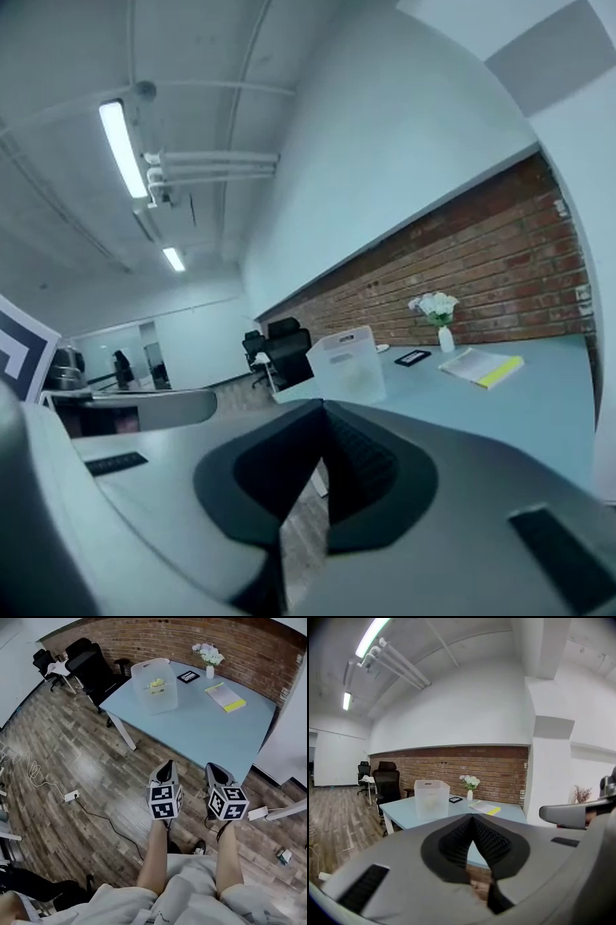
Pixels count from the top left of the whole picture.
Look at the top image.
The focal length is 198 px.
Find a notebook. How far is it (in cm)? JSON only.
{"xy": [482, 367], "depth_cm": 55.5}
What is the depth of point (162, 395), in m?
0.139
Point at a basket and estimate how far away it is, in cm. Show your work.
Pixel: (347, 364)
Endpoints: (316, 379), (379, 361)
Span in the image = √((379 − 316)² + (379 − 361)²) = 66 px
True span ≈ 22.6 cm
Depth = focal length × true span / span in the image = 198 × 22.6 / 66 = 67.8 cm
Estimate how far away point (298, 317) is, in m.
2.558
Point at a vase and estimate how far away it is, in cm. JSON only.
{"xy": [445, 338], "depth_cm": 84.7}
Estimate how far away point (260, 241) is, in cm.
292.4
